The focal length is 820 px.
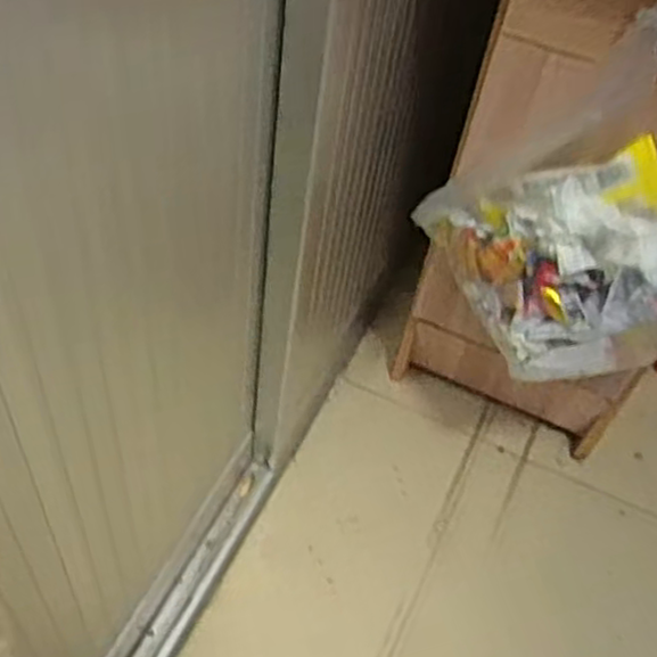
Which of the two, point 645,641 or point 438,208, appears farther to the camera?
point 645,641

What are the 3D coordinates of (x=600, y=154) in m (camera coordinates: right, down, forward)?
(0.251, -0.160, 0.801)

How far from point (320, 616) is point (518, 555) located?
0.317m

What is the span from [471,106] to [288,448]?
0.501 metres

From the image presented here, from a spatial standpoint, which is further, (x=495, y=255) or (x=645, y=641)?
(x=645, y=641)

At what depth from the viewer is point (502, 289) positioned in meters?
0.886

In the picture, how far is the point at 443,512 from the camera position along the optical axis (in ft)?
3.705

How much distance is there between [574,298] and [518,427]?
15.69 inches

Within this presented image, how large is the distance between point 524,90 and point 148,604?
697 millimetres

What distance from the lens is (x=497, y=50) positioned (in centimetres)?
81.0

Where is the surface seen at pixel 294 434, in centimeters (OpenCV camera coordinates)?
(-4.9, 14.7, 111.6)

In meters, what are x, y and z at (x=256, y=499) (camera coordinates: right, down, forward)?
(-0.097, 0.230, 1.078)

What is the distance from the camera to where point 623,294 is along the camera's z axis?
0.828 metres

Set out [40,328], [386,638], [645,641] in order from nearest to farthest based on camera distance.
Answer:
1. [40,328]
2. [386,638]
3. [645,641]

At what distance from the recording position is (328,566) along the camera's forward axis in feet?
3.406

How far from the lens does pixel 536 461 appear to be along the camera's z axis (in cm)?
118.1

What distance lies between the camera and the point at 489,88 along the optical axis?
835mm

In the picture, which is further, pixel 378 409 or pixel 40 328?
pixel 378 409

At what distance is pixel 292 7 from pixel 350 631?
2.340ft

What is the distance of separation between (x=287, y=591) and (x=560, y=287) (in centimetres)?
49.8

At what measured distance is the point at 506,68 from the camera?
0.813m

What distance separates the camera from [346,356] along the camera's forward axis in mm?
1237

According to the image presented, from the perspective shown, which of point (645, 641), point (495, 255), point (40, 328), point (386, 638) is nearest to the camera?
point (40, 328)
